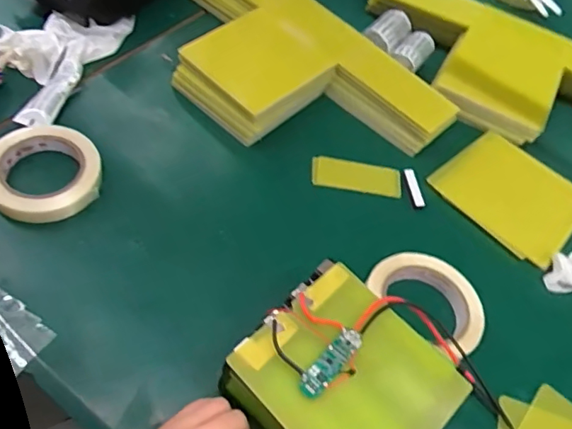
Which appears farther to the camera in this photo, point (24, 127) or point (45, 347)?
point (24, 127)

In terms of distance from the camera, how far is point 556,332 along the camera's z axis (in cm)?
54.6

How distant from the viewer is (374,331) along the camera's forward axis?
42.5 cm

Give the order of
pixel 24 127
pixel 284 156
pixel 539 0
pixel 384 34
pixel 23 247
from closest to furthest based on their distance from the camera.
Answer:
1. pixel 23 247
2. pixel 24 127
3. pixel 284 156
4. pixel 384 34
5. pixel 539 0

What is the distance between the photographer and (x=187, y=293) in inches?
19.84

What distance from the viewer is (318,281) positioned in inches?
17.38

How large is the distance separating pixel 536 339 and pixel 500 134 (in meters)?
0.267

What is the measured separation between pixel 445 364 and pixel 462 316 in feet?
0.340

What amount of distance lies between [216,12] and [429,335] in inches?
20.51

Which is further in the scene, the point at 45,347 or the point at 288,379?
the point at 45,347

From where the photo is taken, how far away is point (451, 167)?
2.109 ft

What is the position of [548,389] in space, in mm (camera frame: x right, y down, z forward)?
(241, 161, 500)

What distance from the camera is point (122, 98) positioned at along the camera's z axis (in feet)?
2.001

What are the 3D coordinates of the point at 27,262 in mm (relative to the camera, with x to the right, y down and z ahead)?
(-238, 44, 467)

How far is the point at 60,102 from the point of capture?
0.573 m

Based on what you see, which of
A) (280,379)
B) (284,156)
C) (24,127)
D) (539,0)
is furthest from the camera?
(539,0)

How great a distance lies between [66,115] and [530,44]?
62.6 centimetres

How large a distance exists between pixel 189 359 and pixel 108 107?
309 millimetres

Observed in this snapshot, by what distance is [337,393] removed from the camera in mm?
391

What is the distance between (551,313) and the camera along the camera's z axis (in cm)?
55.7

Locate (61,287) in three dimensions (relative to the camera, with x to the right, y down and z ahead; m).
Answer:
(-0.204, 0.066, 0.464)

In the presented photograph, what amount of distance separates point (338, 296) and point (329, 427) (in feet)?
0.338

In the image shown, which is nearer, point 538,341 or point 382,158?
point 538,341
